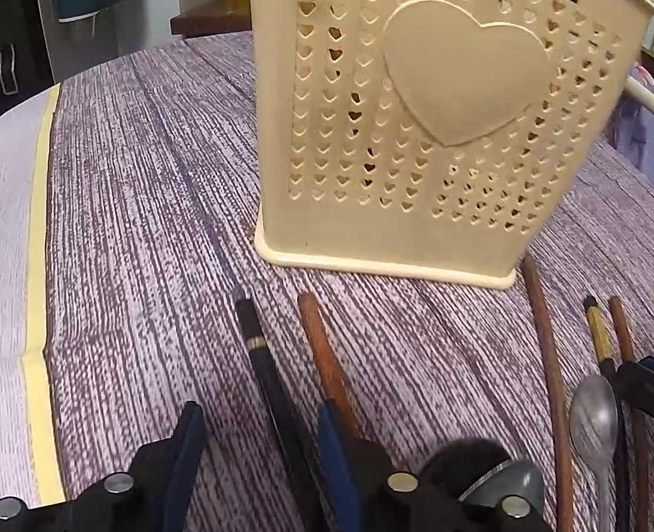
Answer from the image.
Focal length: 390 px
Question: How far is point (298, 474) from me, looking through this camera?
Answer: Looks like 11.0cm.

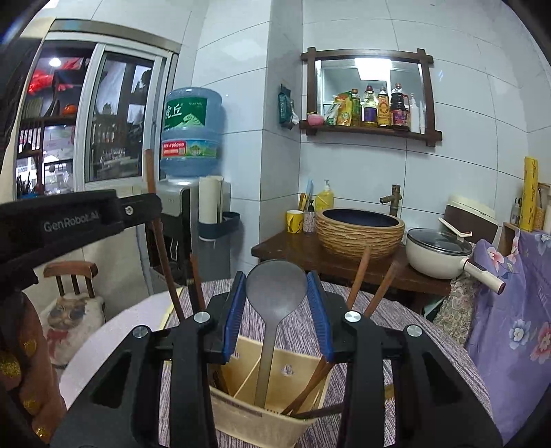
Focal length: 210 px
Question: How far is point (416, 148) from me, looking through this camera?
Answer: Looks like 85.3cm.

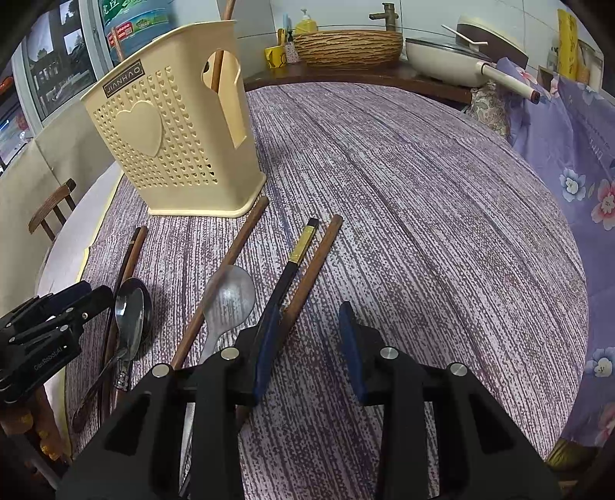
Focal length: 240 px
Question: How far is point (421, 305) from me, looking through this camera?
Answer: Looks like 12.6cm.

